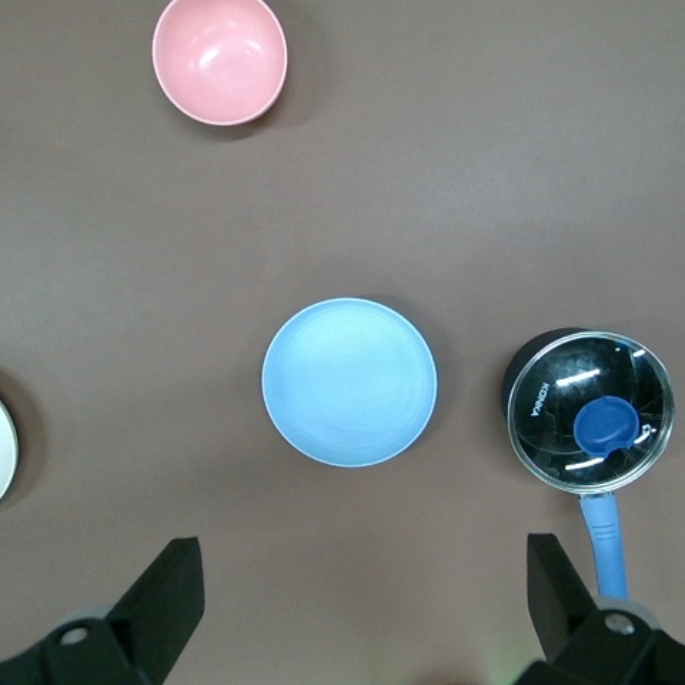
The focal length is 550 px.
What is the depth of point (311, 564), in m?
0.692
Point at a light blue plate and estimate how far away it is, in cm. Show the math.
Position in the image: (348, 371)
Opposite edges: (263, 382), (435, 382)
Apparent size = 435 - 263 = 172 px
True size ≈ 20.1 cm
Depth = focal length · true size / apparent size = 550 · 20.1 / 172 = 64.3 cm
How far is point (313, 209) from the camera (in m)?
0.627
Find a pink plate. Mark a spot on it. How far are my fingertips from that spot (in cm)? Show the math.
Where the fingertips would meet: pixel (365, 545), depth ≈ 16.4 cm
Pink plate: pixel (219, 50), depth ≈ 59.6 cm
Forward = object depth - fingertip depth = 59.6 - 16.4 = 43.2 cm
Right of the fingertips ≈ -18.8 cm
Down from the fingertips ≈ -38.0 cm
Straight-line distance = √(forward² + right² + down²) = √(43.2² + (-18.8)² + (-38.0)²) = 60.5 cm
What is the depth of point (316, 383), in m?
0.655
